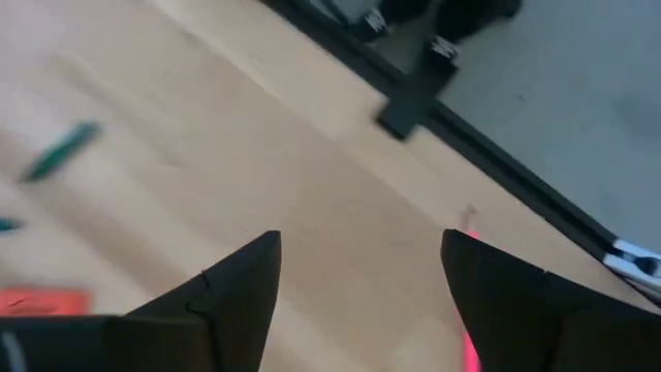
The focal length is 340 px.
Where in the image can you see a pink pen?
(469,348)

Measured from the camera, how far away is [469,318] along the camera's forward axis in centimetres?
9.0

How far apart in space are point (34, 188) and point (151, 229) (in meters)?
0.074

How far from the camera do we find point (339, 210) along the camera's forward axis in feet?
0.668

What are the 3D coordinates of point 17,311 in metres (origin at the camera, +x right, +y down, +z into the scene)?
(-0.175, 0.068, 0.183)

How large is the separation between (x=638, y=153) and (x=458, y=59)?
5.21 inches

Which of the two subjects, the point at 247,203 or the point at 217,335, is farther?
the point at 247,203

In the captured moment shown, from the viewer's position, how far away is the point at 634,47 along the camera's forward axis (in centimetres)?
22.6

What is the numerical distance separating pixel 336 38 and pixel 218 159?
4.26 inches

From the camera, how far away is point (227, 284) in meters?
0.069

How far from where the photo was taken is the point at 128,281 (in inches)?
7.63

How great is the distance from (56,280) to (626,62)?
38.7 centimetres

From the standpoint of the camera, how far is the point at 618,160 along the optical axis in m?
0.214

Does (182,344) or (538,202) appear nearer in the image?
(182,344)

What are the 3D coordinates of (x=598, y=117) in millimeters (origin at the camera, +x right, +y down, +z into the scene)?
(174, -47, 217)

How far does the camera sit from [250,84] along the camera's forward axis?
0.210m

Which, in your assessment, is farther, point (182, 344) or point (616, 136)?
point (616, 136)

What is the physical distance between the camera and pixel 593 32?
0.740 feet
